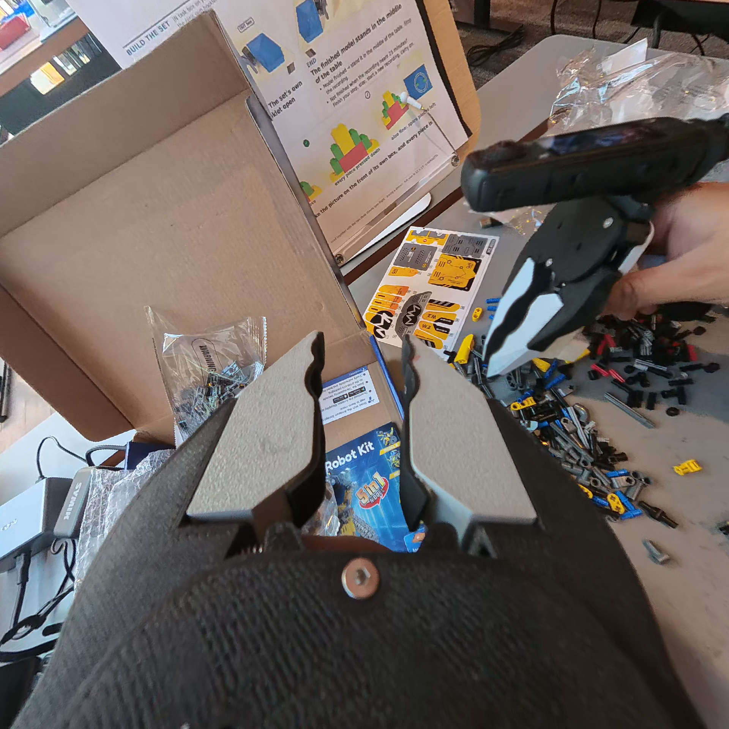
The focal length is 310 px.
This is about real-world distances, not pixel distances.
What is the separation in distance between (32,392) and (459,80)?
2.408 metres

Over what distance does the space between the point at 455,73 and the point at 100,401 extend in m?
0.559

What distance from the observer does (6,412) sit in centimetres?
168.4

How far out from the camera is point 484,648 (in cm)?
4.3

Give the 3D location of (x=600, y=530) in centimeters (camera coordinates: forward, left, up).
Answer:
(6.0, -4.6, -3.3)

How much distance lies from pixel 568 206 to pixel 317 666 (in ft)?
0.878

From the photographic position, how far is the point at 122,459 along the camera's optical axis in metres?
0.429

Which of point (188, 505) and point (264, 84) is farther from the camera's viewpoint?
point (264, 84)

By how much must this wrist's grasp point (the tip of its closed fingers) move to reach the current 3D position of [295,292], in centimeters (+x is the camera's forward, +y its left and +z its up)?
(16.1, 7.0, 5.9)

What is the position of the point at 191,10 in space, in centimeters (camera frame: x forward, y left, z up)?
(26.2, 14.8, 30.3)

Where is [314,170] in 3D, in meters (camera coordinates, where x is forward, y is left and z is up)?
(0.337, 0.055, 0.213)

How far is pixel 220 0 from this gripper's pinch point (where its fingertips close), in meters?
0.346

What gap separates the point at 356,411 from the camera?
14.02 inches

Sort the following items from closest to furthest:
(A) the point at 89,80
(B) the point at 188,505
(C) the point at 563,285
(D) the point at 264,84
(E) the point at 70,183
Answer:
(B) the point at 188,505, (C) the point at 563,285, (E) the point at 70,183, (D) the point at 264,84, (A) the point at 89,80

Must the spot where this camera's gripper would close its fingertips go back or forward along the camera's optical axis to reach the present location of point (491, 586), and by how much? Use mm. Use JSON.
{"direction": "back", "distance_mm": 103}

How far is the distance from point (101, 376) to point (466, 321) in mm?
425

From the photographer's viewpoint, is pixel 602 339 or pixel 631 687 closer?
pixel 631 687

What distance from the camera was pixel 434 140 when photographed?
0.370 metres

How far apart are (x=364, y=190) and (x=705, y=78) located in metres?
0.360

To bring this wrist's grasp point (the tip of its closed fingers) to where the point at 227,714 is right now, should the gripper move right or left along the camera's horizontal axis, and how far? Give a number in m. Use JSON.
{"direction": "left", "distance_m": 0.017}

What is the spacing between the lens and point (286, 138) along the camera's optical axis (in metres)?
0.317

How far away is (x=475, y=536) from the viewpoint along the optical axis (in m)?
0.063

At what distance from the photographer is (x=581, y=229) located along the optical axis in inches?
7.66

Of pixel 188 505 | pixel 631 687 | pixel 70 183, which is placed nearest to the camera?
pixel 631 687

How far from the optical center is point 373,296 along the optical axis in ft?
1.388

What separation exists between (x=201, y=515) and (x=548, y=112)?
26.12 inches
